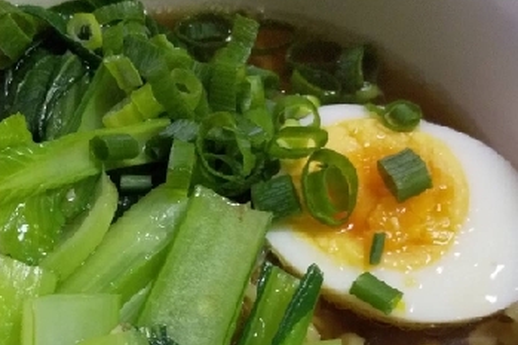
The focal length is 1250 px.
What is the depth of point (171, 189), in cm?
24.4
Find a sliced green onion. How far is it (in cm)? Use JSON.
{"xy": [230, 153], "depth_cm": 24.8}
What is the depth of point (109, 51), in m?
0.259
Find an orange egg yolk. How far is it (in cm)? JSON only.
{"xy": [382, 208], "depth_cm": 25.7}
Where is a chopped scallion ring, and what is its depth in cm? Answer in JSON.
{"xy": [330, 186], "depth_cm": 25.4}
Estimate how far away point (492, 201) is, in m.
0.261
